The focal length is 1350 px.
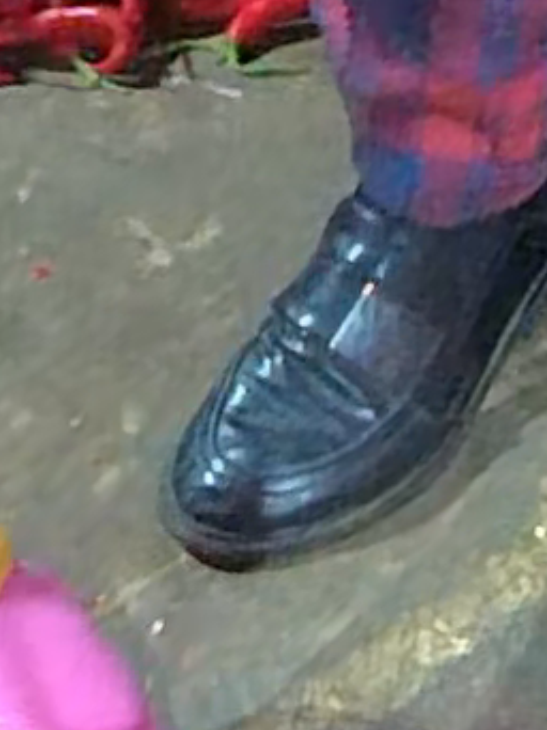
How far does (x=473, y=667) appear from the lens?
50.0cm

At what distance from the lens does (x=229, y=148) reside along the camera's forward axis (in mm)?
728

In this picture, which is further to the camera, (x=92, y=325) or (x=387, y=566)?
(x=92, y=325)

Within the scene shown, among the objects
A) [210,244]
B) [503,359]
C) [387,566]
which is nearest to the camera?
[387,566]

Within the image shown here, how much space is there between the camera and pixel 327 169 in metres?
0.710

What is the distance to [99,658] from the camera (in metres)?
0.387

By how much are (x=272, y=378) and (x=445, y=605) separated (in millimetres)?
114

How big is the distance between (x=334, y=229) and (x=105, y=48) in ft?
0.898

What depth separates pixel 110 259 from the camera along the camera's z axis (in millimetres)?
674

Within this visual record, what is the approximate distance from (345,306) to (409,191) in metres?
0.051

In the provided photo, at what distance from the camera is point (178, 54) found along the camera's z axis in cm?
78.8

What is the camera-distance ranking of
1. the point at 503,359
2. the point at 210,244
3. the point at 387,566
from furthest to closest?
1. the point at 210,244
2. the point at 503,359
3. the point at 387,566

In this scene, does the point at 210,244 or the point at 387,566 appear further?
the point at 210,244

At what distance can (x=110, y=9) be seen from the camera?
0.770 metres

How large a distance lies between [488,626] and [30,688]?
0.686ft

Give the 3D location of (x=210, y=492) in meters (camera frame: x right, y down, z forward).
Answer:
(-0.025, 0.051, 0.535)

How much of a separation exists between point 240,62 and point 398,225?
27.5 centimetres

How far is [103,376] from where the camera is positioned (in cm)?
61.4

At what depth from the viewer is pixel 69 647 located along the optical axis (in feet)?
1.247

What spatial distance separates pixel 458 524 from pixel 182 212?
23.8 centimetres

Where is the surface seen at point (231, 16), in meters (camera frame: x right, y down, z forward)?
(-0.023, -0.191, 0.783)

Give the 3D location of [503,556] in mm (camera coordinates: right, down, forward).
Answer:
(92, 76, 535)
